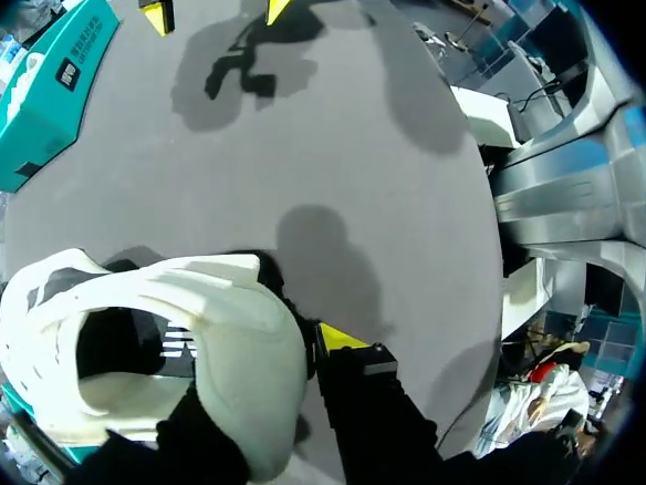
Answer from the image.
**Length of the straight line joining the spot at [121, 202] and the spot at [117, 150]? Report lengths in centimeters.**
~7.7 cm

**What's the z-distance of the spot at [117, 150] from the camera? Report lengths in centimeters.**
~19.8 cm

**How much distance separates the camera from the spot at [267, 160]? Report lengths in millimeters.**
~231 mm

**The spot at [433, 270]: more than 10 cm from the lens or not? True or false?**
true

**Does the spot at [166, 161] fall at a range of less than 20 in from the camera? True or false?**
true

